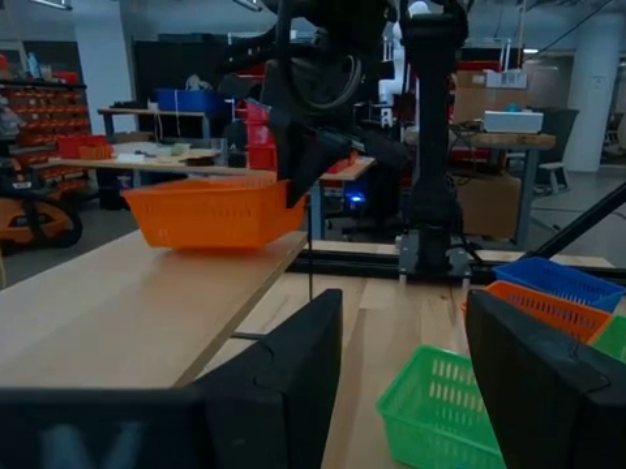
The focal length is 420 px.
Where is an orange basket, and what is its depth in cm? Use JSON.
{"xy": [197, 214], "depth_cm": 38.6}
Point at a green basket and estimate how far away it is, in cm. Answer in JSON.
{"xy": [429, 405], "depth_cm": 43.3}
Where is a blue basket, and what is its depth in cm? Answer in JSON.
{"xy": [534, 272], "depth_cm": 69.2}
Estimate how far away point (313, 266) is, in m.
0.777
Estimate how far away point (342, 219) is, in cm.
356.2
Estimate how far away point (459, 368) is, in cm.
41.9
